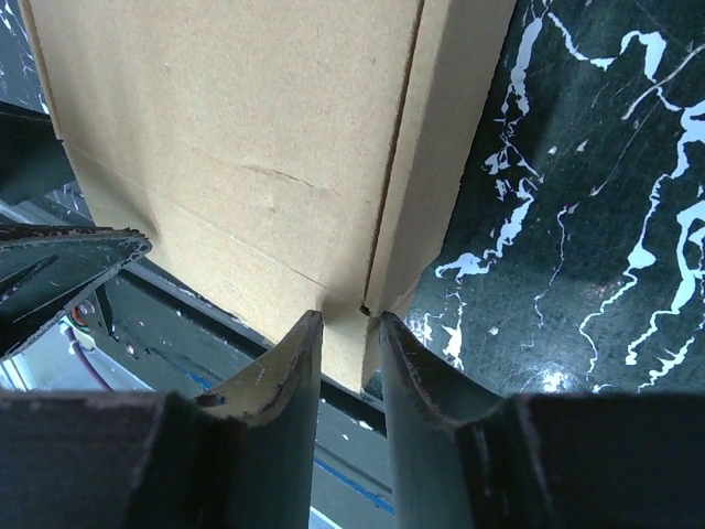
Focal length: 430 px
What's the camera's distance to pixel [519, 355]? about 172 mm
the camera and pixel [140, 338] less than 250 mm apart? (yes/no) no
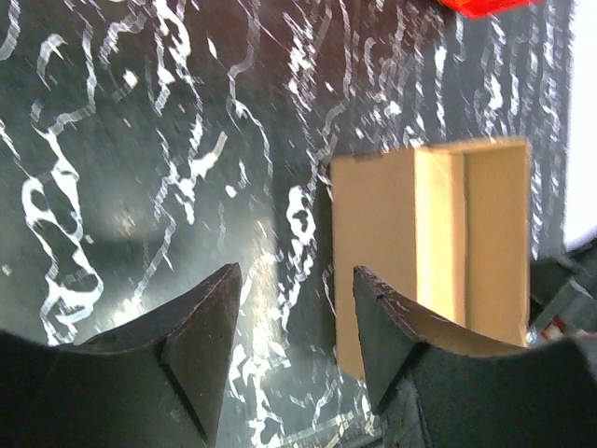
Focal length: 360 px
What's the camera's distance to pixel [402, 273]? about 246 mm
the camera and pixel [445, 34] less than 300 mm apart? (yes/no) no
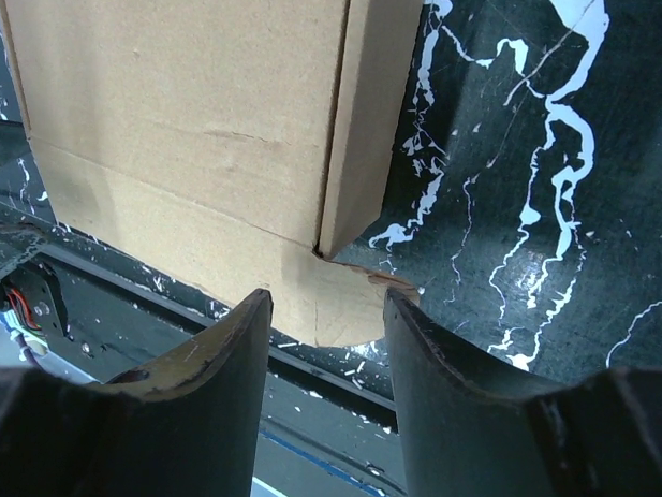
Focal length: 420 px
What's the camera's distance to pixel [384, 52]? about 132 mm
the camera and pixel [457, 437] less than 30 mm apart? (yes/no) no
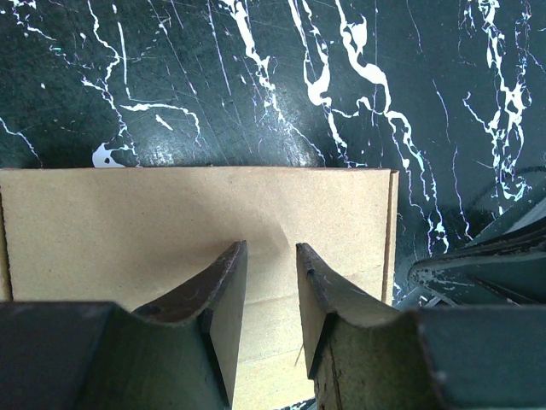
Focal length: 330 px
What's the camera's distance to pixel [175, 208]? about 134 mm
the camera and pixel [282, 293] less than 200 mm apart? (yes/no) yes
